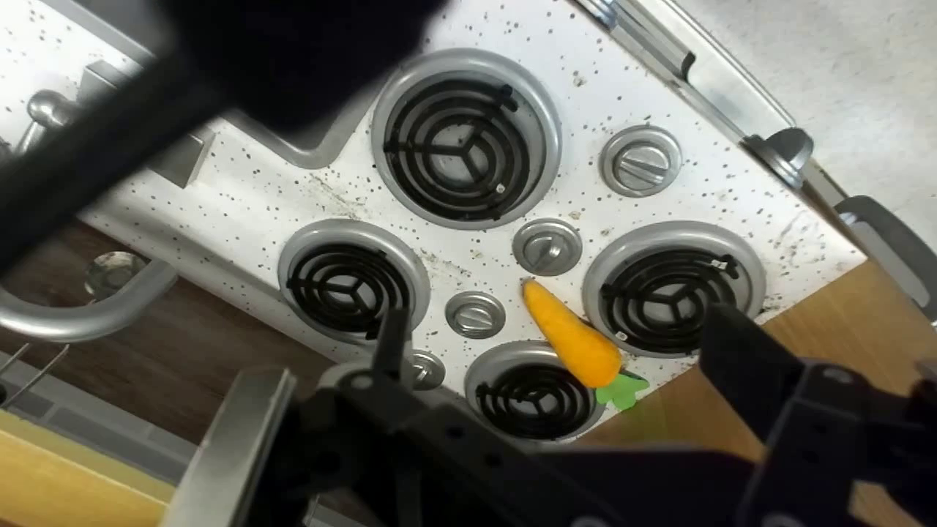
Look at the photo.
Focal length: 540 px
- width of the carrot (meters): 0.038
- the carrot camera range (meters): 0.443
